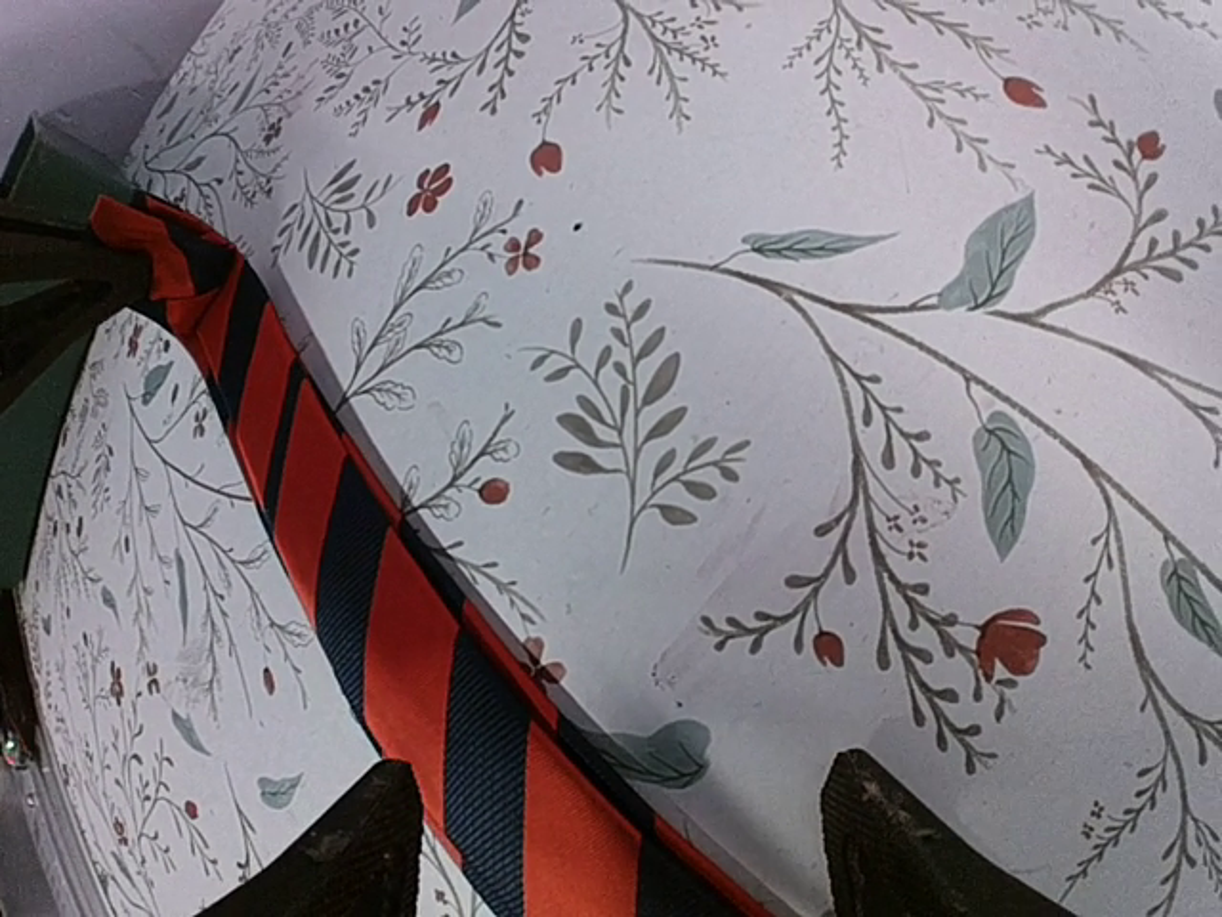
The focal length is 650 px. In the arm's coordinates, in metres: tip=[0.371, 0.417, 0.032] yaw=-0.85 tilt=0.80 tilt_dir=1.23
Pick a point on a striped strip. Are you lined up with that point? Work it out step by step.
Striped strip: at (422, 709)
Spot straight below the gripper: (667, 762)
Error right in the picture ≈ -0.052 m
Error up in the picture ≈ 0.007 m
Picture right, in the arm's axes = (cos(yaw), sin(yaw)) = (cos(-0.85), sin(-0.85)) = (0.660, -0.751)
Picture up, in the arm's axes = (-sin(yaw), cos(yaw)) = (0.751, 0.660)
Move = error right × picture right + error up × picture up = -0.052 × (0.660, -0.751) + 0.007 × (0.751, 0.660) = (-0.029, 0.044) m
New position = tip + move = (0.371, 0.417) + (-0.029, 0.044) = (0.342, 0.461) m
Length of the move = √((-0.029)² + 0.044²) = 0.053 m
Lined up (within 0.02 m)? 0.053 ≥ 0.02, so no
